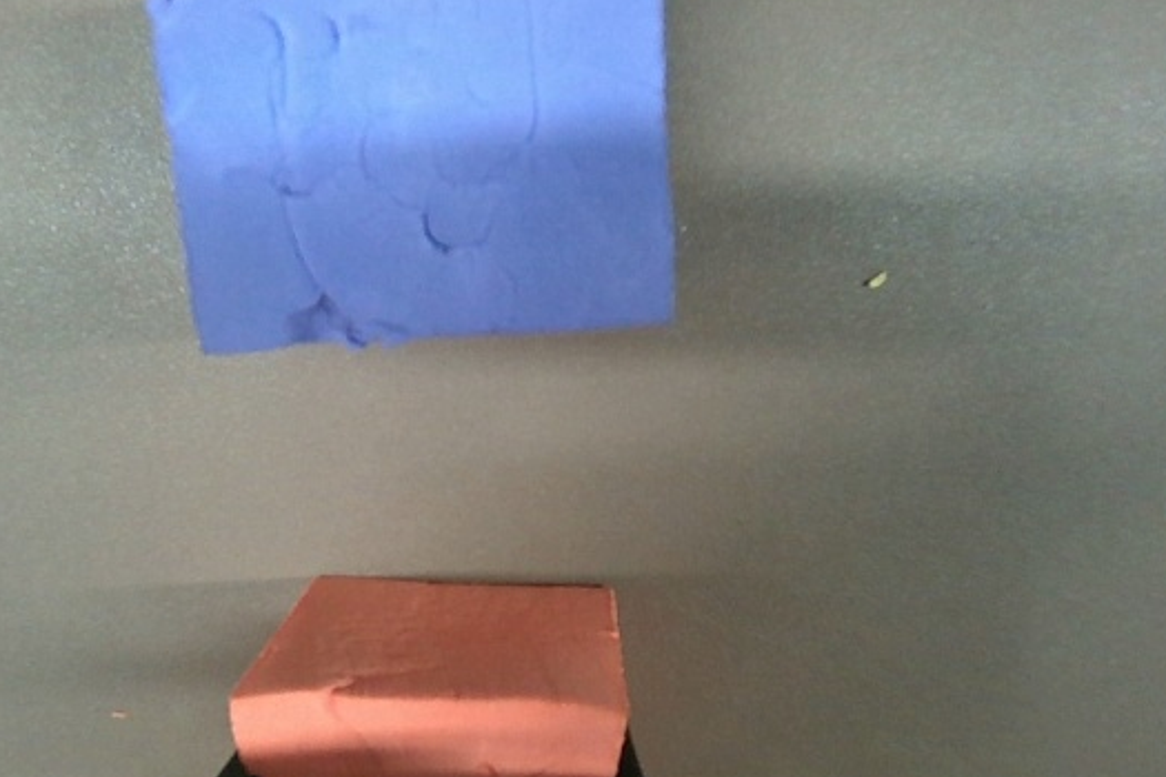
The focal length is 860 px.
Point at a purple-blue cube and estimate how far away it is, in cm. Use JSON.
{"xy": [416, 109], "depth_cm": 10.4}
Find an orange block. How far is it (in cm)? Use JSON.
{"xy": [431, 731], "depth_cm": 13.1}
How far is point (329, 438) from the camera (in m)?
0.172
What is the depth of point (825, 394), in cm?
17.0
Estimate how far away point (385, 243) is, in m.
0.108
